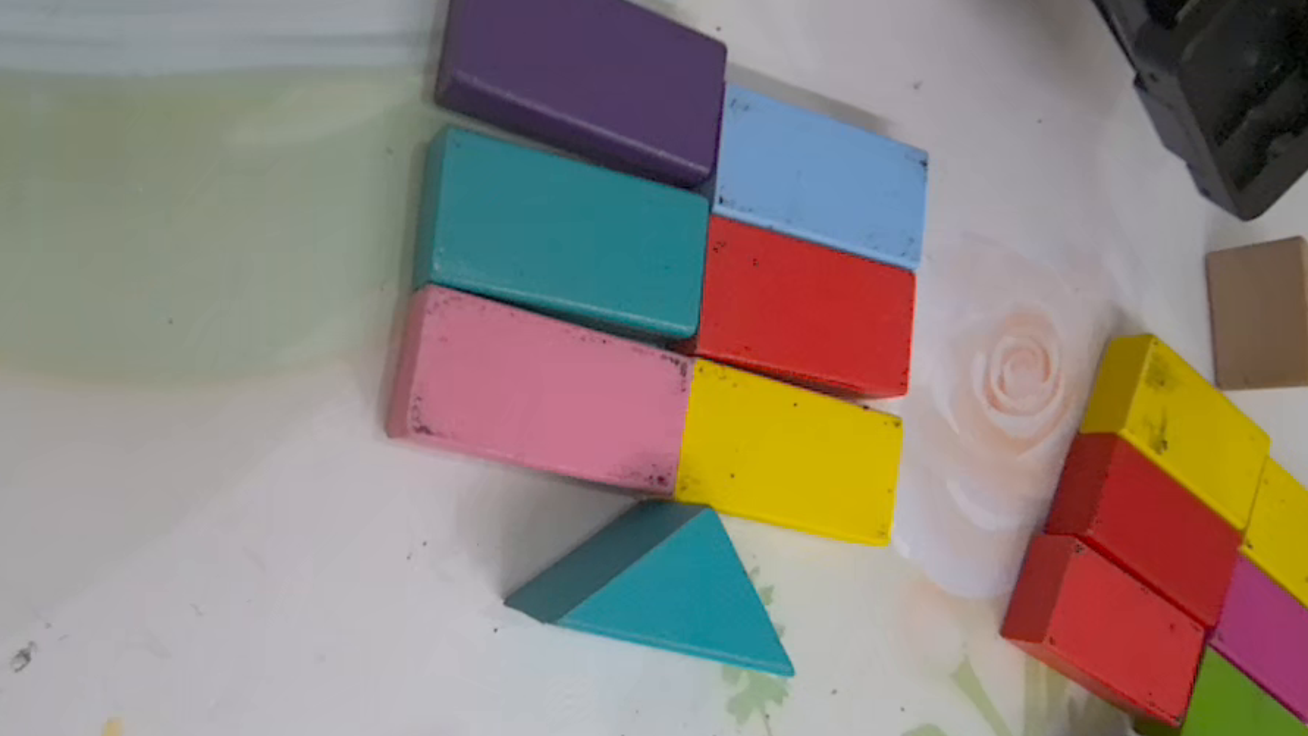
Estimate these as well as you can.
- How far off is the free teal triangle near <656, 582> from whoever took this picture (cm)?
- 19.3cm
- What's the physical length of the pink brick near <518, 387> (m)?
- 0.061m
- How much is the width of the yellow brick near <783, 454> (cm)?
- 3.0cm
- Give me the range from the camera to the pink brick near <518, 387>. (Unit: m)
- 0.196m
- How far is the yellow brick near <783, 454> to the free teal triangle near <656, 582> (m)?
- 0.049m
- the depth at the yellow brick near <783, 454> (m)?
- 0.223m
